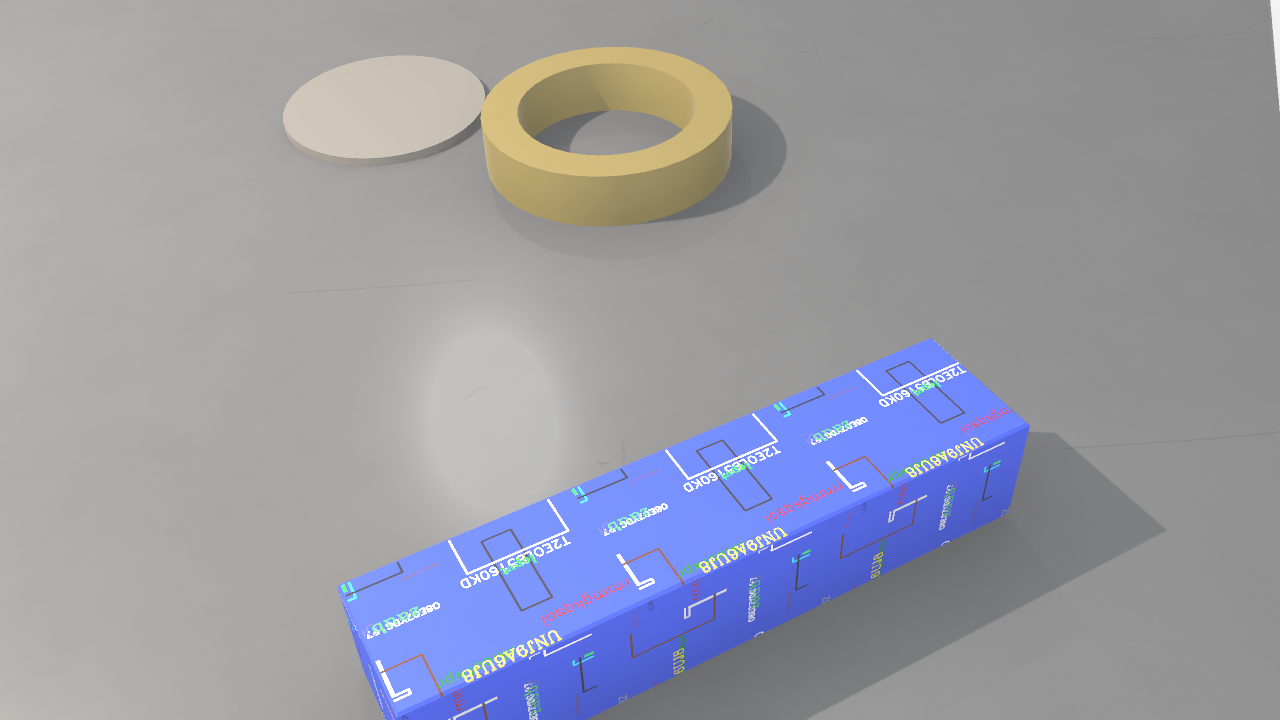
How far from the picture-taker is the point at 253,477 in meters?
0.405

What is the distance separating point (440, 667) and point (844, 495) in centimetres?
11.7

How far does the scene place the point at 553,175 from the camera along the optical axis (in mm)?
491

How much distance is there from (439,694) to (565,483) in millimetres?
113

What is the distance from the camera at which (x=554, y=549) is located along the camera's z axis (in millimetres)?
327

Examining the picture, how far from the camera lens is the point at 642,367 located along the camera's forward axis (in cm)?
43.9

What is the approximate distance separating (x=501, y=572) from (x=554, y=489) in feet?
0.251

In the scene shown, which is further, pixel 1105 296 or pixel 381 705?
pixel 1105 296

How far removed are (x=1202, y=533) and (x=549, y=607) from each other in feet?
0.665

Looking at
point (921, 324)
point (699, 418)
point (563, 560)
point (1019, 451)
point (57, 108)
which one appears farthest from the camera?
point (57, 108)

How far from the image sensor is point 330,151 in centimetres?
54.5

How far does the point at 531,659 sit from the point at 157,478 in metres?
0.170

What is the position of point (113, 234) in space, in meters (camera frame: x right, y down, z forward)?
(-0.217, -0.052, 0.510)

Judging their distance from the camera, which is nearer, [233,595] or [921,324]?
[233,595]

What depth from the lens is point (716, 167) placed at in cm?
51.5

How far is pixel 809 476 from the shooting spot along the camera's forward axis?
34.4 cm

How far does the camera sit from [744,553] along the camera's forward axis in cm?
32.4

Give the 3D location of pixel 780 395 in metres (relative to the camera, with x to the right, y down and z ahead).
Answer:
(0.048, 0.012, 0.426)

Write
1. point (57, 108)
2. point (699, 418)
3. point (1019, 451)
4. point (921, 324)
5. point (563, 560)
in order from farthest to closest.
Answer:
1. point (57, 108)
2. point (921, 324)
3. point (699, 418)
4. point (1019, 451)
5. point (563, 560)

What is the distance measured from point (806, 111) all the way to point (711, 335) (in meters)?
0.163

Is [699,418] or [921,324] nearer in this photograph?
[699,418]

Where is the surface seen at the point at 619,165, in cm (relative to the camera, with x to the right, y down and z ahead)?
(-0.8, -7.7, 49.3)

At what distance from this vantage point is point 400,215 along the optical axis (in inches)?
20.22
